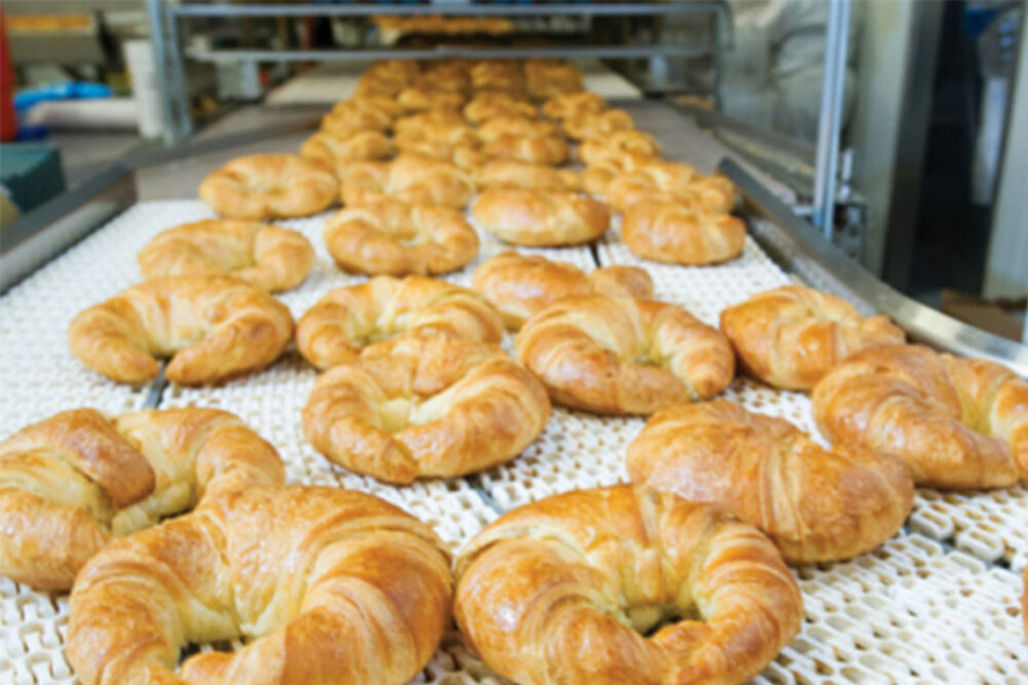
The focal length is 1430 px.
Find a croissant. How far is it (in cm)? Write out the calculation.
Pixel: (264, 594)
Opposite edges: (70, 612), (449, 575)
Apparent size = √((449 − 70)² + (612 − 575)²) = 381 px
Physical size ≈ 13.5 cm
Depth = focal length × physical size ÷ apparent size = 1430 × 13.5 ÷ 381 = 50.7 cm
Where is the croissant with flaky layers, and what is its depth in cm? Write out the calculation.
Pixel: (774, 479)
Opposite edges: (639, 435), (904, 520)
Apparent size = √((904 − 639)² + (520 − 435)²) = 278 px
Physical size ≈ 11.1 cm
Depth = focal length × physical size ÷ apparent size = 1430 × 11.1 ÷ 278 = 57.1 cm
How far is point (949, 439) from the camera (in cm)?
59.8
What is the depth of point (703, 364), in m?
0.69
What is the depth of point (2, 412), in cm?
68.5
